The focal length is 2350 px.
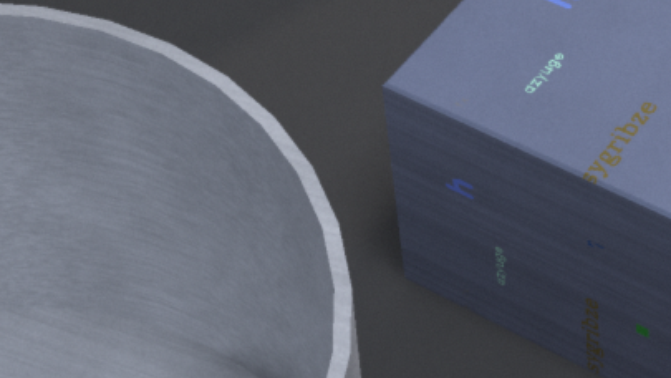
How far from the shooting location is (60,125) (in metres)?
0.486

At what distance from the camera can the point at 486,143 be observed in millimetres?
476

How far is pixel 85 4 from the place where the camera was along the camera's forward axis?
60.4 centimetres

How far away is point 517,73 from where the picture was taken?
0.483m

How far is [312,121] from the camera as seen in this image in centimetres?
56.8
